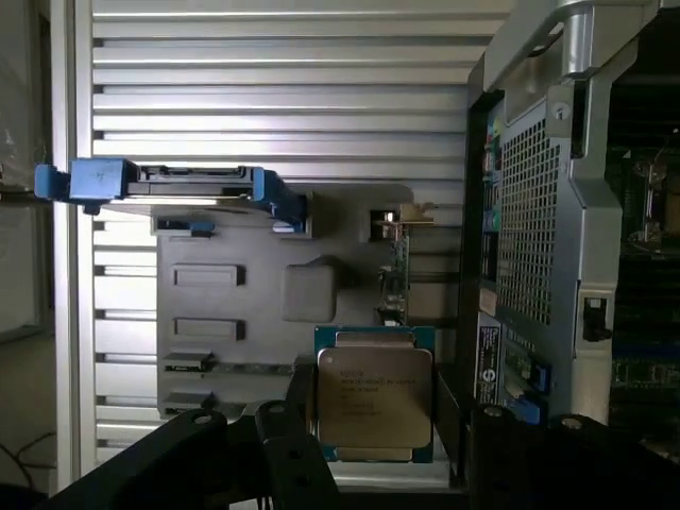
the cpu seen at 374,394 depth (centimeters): 13.6
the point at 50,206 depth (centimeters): 119.2
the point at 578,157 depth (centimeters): 19.7
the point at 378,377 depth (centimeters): 13.6
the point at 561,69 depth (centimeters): 19.7
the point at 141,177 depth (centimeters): 20.9
